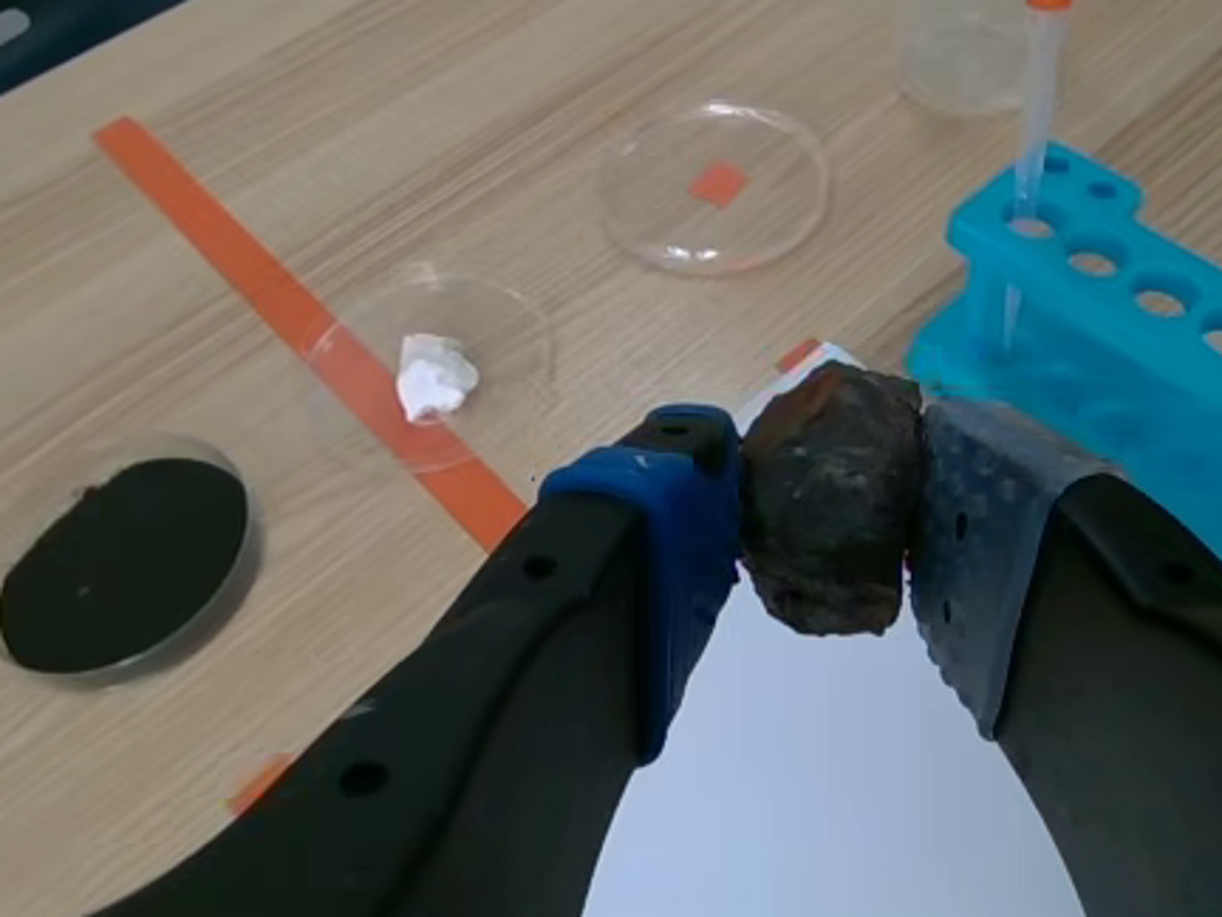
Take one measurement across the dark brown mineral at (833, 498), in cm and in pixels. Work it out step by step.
Physical size ≈ 3.6 cm
Endpoints: (833, 363), (833, 635)
Apparent size = 635 - 363 = 272 px
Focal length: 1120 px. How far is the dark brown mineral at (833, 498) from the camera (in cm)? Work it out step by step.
Depth = focal length · physical size / apparent size = 1120 · 3.6 / 272 = 14.8 cm
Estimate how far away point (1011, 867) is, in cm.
28.3
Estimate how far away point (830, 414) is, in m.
0.14
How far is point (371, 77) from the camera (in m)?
0.49
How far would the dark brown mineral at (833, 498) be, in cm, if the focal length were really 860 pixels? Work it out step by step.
Depth = focal length · physical size / apparent size = 860 · 3.6 / 272 = 11.4 cm
